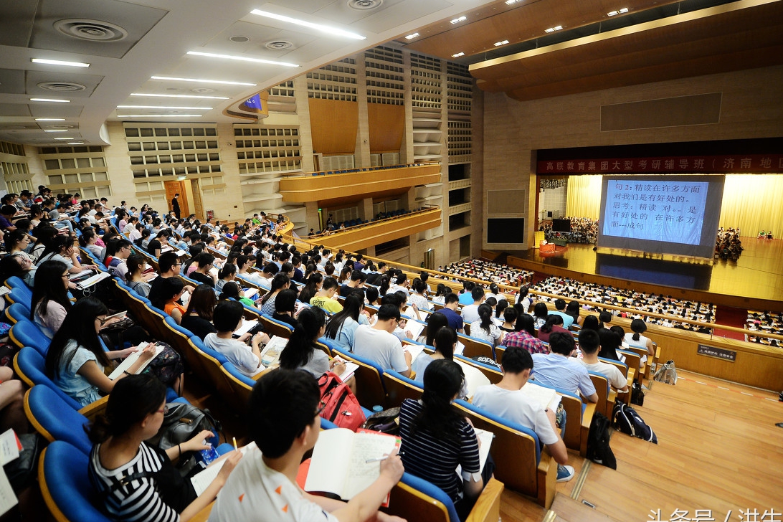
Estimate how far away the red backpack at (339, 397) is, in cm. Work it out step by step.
Edge pixels: (318, 380), (362, 425)
Real size ~ 35.3 cm
Apparent size = sqrt((362 - 318)**2 + (425 - 380)**2) = 63 px
Focal length ~ 370 px
Depth = focal length * real size / apparent size = 370 * 35.3 / 63 = 207.3 cm
